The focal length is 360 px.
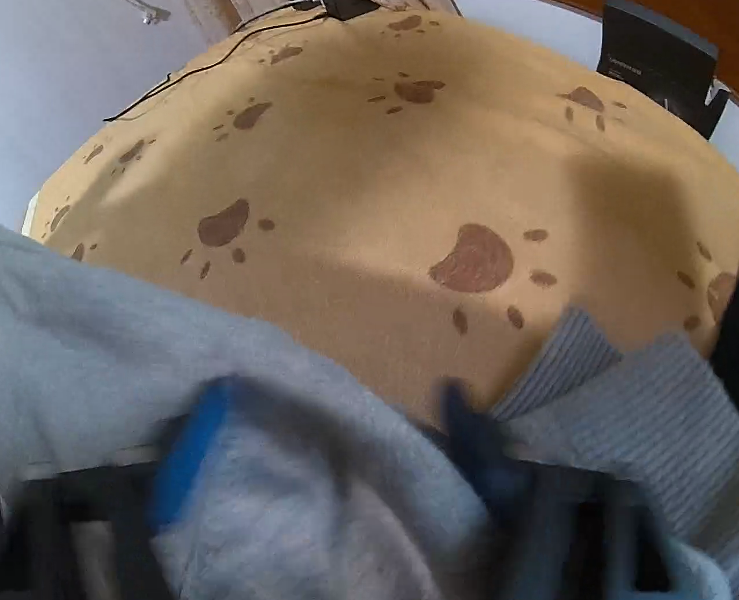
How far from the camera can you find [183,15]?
2.470 feet

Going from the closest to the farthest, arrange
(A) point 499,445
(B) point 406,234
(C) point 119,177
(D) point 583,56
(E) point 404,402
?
(A) point 499,445 < (E) point 404,402 < (B) point 406,234 < (D) point 583,56 < (C) point 119,177

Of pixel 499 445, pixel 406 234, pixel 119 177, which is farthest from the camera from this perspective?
pixel 119 177

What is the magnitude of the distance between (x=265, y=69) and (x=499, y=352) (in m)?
0.392

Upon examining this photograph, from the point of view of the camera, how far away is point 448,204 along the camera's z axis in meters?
0.188

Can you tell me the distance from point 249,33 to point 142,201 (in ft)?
1.306

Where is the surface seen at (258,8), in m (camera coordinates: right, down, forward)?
(-0.223, -0.634, 0.550)

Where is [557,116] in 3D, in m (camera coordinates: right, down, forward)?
(0.140, -0.130, 0.206)

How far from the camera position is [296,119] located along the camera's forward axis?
0.864 feet

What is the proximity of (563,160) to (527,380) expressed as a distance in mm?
143

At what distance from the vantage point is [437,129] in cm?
21.9

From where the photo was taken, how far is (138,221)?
0.828 feet

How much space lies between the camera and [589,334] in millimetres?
132

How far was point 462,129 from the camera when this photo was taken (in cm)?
21.5

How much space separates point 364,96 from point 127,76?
43.61 inches

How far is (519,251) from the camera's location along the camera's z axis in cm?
16.6

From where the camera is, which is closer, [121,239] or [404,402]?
[404,402]

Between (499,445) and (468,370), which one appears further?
(468,370)

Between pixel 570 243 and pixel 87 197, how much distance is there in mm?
479

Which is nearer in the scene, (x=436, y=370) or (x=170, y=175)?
(x=436, y=370)

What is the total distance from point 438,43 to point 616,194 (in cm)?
24.2

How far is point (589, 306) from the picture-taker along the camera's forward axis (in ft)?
0.475

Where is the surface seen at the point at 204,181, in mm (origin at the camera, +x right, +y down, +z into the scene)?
(-131, -95, 252)
